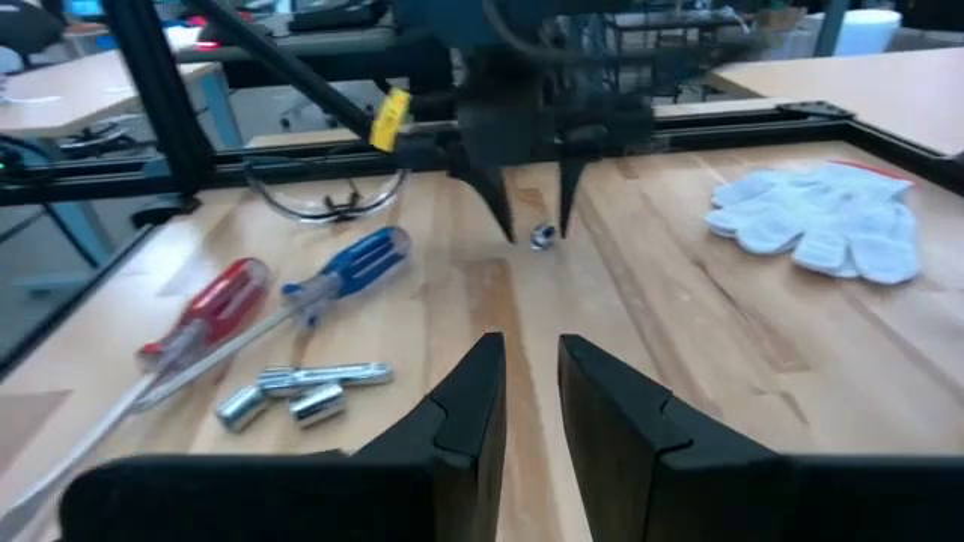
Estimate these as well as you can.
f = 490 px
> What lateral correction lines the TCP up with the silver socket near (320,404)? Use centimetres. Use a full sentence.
Compared with the fingertips, the silver socket near (320,404) sits off to the side by 9.8 centimetres left.
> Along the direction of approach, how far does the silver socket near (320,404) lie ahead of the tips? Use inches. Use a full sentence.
Measured along the approach axis, the fingertips are short of the silver socket near (320,404) by 4.5 inches.
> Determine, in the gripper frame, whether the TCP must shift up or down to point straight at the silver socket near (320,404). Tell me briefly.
Shift down.
